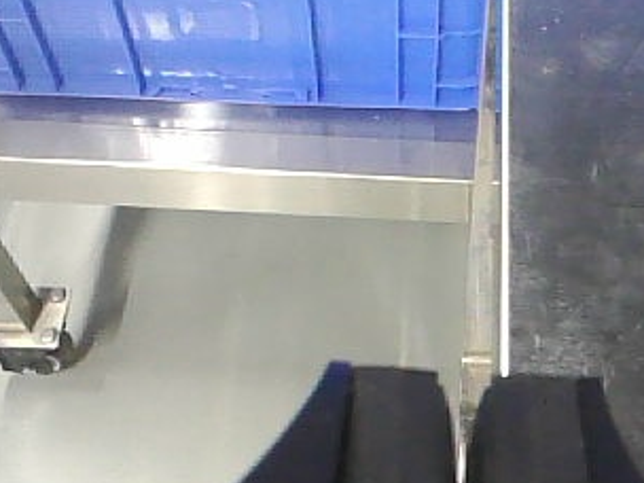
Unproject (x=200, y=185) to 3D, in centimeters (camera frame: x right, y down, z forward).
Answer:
(-9.2, -4.3, 81.8)

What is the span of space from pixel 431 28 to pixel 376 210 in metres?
0.152

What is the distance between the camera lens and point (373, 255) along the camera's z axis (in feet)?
4.049

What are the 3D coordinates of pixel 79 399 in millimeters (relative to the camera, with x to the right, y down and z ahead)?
(-255, 167, 1164)

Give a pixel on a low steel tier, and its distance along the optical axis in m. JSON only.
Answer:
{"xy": [189, 166], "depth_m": 0.806}

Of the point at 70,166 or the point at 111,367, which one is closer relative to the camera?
the point at 70,166

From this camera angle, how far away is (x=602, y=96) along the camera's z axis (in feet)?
1.005

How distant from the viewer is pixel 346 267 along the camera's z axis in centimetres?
122.8

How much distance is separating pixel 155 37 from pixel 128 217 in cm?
53.1

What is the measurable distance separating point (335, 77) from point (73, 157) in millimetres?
206

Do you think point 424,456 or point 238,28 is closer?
point 424,456

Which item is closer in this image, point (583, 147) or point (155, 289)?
point (583, 147)

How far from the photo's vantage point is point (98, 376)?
117.7 centimetres

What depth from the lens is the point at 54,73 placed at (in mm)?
828

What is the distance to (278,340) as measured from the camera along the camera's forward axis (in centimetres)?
118.3

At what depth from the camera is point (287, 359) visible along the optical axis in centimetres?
117.0

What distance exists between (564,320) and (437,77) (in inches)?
21.49

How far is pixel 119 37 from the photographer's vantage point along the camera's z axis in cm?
78.5
